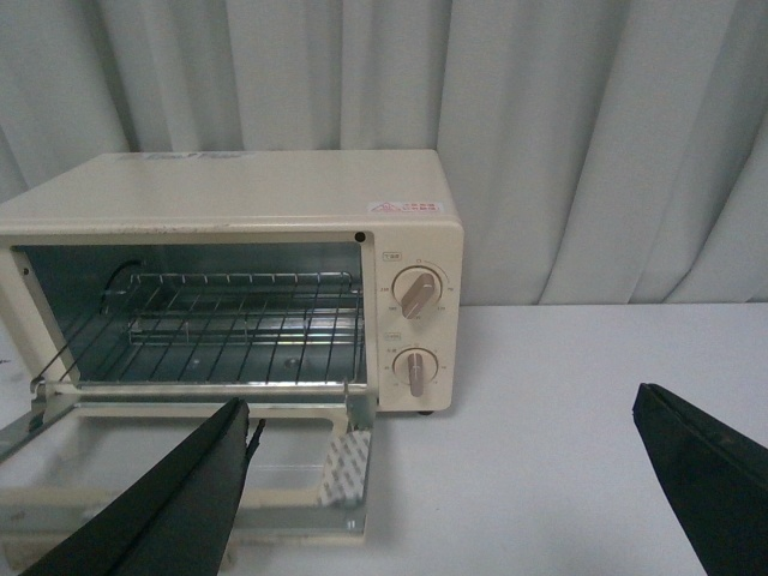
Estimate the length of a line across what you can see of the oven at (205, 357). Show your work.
Real size ≈ 35.7 cm
Opposite edges: (19, 359), (453, 355)
Size in pixels = √((453 - 19)² + (359 - 355)²) = 434 px
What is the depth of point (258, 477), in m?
0.399
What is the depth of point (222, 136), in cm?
50.6
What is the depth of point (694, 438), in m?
0.082
